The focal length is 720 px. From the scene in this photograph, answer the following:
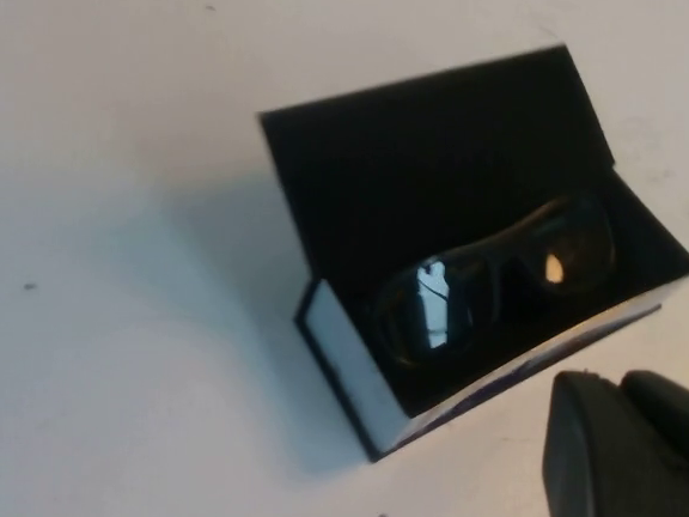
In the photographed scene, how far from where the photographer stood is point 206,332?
11.01 inches

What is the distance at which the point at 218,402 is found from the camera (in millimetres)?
265

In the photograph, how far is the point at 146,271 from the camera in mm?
289

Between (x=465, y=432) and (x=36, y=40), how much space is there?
26.1 centimetres

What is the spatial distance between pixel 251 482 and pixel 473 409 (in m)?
0.095

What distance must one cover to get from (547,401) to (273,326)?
0.118 metres

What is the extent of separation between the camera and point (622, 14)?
48.9 cm

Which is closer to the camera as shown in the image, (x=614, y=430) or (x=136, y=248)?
(x=614, y=430)

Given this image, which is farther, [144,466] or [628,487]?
[144,466]

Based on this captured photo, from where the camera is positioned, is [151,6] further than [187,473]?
Yes

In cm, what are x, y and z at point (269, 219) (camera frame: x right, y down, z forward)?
(-3.3, -1.7, 31.8)

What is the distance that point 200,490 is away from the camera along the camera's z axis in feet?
0.810

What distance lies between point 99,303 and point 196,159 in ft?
0.272

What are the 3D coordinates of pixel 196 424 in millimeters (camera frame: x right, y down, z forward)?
(-53, 60, 259)

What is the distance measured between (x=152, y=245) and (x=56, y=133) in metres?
0.069

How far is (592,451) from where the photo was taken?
0.285 feet

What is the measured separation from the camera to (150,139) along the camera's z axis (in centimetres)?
32.6

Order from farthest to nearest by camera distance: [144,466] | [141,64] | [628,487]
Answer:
1. [141,64]
2. [144,466]
3. [628,487]

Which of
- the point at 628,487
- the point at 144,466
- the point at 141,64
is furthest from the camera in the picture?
the point at 141,64

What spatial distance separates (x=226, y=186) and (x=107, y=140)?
5.5cm

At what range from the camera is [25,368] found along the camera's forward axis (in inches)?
10.11

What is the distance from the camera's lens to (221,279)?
0.294 m

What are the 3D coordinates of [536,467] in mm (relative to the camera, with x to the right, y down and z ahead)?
(75, 82, 285)
